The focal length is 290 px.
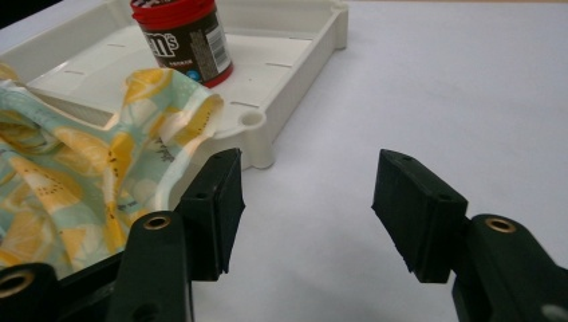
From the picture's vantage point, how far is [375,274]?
0.14 m

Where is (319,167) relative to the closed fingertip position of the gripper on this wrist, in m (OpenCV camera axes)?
(0.014, -0.003, 0.073)

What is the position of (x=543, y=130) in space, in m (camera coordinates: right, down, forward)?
(0.163, -0.019, 0.182)

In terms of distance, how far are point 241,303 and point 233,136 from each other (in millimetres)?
86

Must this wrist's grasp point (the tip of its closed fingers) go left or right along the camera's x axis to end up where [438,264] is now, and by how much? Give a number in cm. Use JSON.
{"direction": "right", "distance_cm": 3.2}

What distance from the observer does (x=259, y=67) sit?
276mm

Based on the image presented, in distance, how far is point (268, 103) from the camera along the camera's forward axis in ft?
0.58

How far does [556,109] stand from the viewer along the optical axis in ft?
0.63

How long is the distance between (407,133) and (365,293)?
0.11m

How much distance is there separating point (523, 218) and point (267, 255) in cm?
13.1

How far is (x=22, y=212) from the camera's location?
170mm

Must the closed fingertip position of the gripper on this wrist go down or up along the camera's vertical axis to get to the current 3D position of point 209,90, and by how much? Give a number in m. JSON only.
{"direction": "up", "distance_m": 0.043}

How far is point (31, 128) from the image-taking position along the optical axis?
172 millimetres

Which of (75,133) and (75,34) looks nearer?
(75,133)

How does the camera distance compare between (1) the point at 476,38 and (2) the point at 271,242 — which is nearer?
(2) the point at 271,242

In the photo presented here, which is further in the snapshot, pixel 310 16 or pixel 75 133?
pixel 310 16

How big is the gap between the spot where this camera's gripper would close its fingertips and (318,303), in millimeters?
62

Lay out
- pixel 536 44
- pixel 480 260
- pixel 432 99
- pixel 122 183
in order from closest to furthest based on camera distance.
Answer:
1. pixel 480 260
2. pixel 122 183
3. pixel 432 99
4. pixel 536 44

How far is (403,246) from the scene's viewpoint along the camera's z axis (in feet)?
0.28

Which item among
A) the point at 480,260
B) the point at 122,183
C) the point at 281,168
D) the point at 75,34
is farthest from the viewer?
the point at 75,34

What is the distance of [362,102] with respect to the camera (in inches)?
8.81

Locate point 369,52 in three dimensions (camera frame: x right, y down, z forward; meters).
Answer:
(0.080, -0.100, 0.271)

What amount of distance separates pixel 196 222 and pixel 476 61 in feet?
0.88

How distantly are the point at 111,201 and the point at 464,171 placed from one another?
7.40 inches

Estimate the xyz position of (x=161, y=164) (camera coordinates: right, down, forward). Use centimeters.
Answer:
(-6.0, 0.2, 14.3)

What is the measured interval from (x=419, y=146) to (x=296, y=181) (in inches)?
3.24

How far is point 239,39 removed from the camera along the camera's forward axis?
1.063 feet
